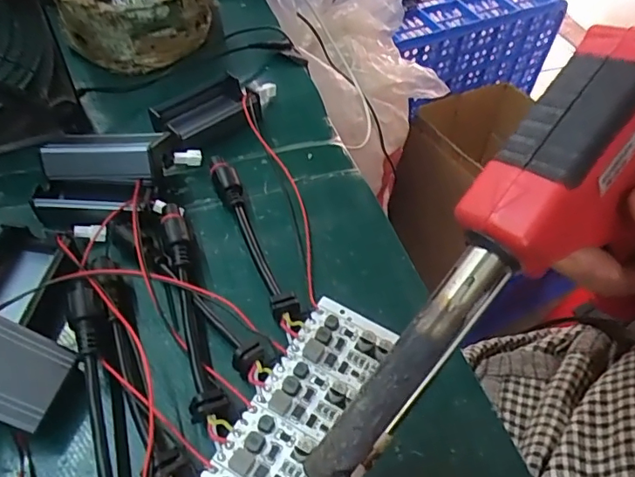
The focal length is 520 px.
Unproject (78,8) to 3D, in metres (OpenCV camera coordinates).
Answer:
(-0.132, -0.127, 0.289)

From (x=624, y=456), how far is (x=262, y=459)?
7.12 inches

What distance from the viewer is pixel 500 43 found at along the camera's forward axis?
1.086 m

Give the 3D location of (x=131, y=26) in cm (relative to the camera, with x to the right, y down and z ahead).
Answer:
(-10.5, -11.9, 29.4)

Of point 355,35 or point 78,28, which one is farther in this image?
point 355,35

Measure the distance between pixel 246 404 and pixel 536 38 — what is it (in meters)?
1.168

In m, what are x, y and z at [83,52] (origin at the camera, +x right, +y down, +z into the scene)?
(-0.141, -0.112, 0.315)

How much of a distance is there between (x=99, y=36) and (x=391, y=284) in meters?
0.219

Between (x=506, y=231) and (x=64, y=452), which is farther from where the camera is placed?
(x=64, y=452)

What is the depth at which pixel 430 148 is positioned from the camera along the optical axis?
41.06 inches

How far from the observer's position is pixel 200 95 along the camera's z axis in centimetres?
29.0

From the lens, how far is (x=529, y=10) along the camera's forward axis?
3.477 ft

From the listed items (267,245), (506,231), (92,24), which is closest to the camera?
(506,231)

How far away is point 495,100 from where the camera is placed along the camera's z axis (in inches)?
43.43

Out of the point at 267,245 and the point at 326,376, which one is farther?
the point at 267,245

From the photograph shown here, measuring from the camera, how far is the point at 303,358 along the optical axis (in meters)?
0.202

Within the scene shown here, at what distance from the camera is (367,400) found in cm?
15.3

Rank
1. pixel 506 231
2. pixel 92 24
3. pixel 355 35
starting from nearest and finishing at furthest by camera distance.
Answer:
pixel 506 231 < pixel 92 24 < pixel 355 35

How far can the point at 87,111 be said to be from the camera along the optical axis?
29.1 cm

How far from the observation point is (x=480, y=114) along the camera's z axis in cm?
109.7

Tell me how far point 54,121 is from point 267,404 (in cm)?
18.4

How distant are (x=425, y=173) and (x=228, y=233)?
0.849m

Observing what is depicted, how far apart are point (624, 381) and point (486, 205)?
0.633 ft
